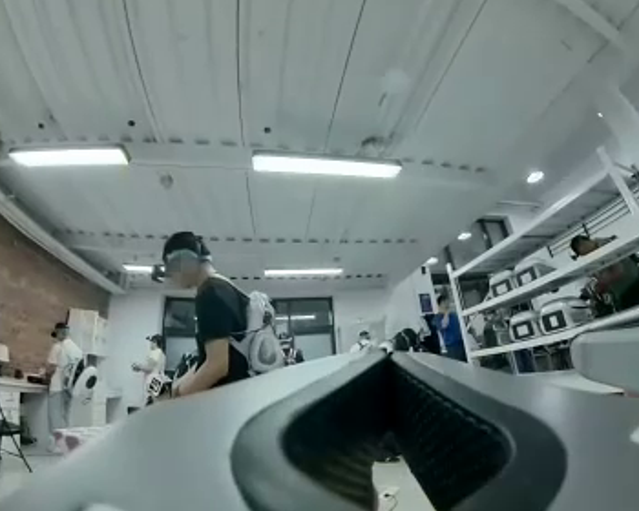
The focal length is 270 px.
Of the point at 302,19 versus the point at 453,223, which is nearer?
the point at 302,19

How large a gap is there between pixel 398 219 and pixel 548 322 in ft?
7.63

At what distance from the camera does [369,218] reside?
11.643 ft

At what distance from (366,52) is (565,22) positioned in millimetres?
1500

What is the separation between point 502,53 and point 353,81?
1.15 metres

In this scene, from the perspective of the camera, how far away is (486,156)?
2.41 meters

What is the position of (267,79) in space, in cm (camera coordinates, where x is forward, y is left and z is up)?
(171.3, 41.3, 121.3)

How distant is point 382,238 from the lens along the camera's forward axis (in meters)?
4.12

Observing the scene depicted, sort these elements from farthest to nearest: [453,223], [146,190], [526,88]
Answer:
[453,223] → [146,190] → [526,88]

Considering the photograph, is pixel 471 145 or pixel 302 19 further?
pixel 471 145

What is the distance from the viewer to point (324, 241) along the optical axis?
13.670 feet

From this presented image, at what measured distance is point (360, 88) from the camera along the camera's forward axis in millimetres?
1772

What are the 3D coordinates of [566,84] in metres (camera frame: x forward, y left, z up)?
(1.451, -2.076, 1.443)

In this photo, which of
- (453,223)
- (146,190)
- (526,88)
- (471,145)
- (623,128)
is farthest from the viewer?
(453,223)

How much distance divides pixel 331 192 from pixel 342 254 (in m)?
1.78

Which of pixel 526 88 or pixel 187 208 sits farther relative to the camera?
pixel 187 208

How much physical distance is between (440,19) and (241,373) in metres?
2.23

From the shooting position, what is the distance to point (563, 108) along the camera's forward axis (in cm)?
158.2

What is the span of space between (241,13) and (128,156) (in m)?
1.34

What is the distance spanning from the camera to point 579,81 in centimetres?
134.6

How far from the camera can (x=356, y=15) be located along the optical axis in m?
1.26

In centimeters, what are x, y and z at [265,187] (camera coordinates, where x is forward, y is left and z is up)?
(287.6, 58.3, 71.1)

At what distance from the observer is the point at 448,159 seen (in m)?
2.50
